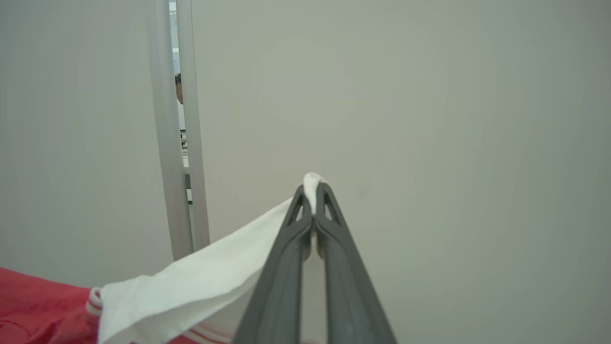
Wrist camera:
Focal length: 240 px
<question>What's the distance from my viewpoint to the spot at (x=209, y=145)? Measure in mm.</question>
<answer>452 mm</answer>
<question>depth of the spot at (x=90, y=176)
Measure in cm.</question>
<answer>46.5 cm</answer>
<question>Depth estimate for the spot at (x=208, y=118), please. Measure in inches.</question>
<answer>17.5 in</answer>
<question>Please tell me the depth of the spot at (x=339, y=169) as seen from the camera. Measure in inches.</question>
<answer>17.9 in</answer>
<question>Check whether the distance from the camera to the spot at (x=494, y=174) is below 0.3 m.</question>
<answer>nope</answer>
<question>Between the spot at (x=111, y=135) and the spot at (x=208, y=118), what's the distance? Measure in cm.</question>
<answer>20.2 cm</answer>
